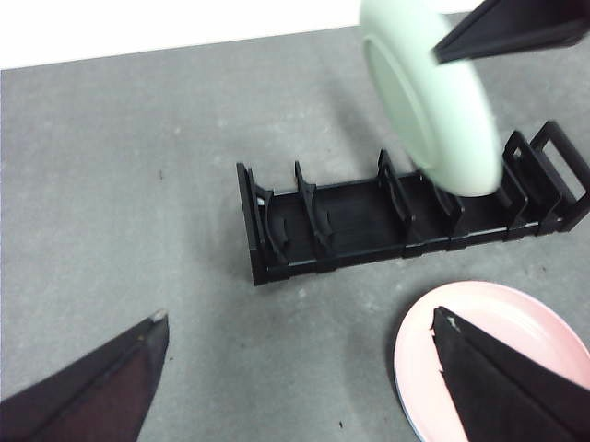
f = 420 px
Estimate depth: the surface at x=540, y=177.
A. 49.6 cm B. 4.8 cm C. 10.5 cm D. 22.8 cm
A.
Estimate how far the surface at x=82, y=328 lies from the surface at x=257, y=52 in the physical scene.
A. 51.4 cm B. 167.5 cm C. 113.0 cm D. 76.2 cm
A.
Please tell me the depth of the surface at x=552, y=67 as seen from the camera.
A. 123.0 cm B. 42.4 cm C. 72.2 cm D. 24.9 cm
C.
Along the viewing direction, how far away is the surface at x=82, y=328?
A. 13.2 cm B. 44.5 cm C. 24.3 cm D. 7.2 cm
B.
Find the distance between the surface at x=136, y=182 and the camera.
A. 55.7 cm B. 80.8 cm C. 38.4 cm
A.
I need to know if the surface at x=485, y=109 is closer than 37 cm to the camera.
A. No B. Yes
B.
